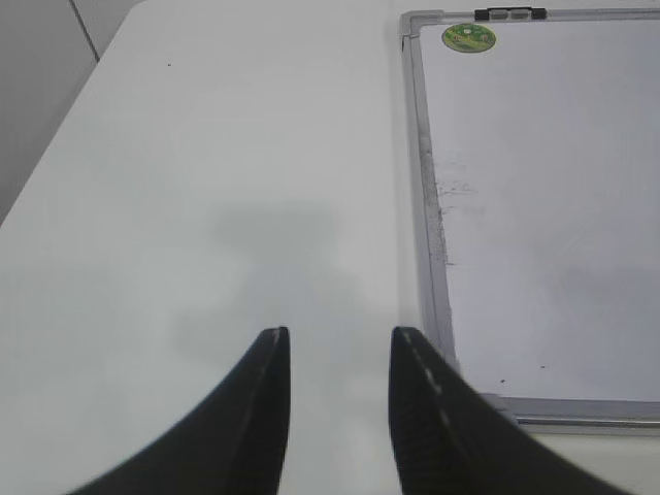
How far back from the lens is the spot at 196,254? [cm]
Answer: 38.3 centimeters
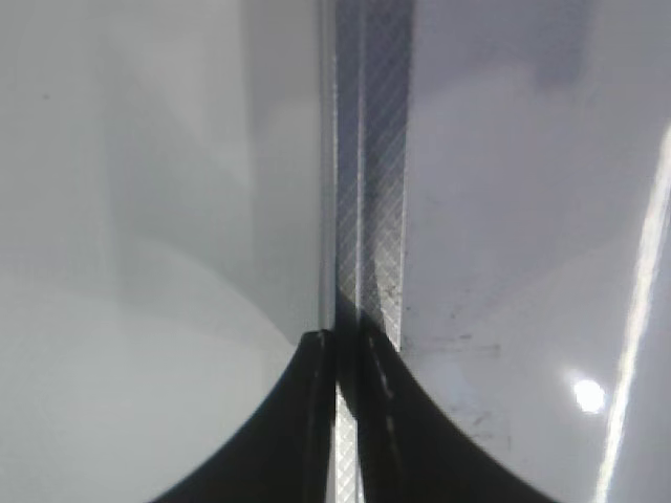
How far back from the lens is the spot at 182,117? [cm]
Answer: 11.2 centimeters
